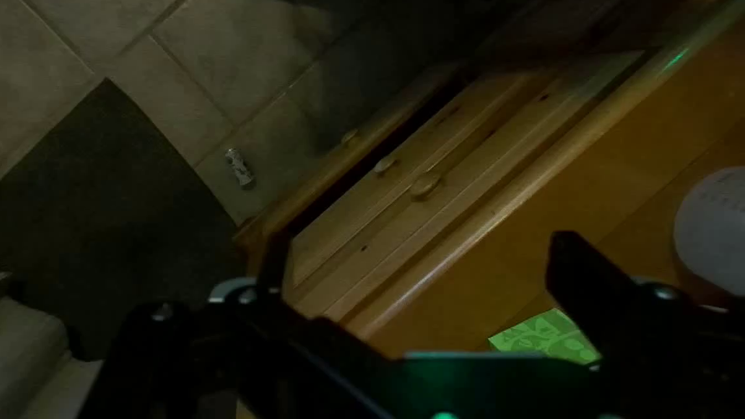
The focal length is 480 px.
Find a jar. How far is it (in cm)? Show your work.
Location: (716, 231)
Opposite edges: (708, 175), (708, 282)
Size in the image = 282 - 175 = 107 px
True size ≈ 9.3 cm
Distance = focal length * true size / size in the image = 480 * 9.3 / 107 = 41.7 cm
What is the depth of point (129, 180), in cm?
121.2
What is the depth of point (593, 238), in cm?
41.3
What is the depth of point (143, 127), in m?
1.19
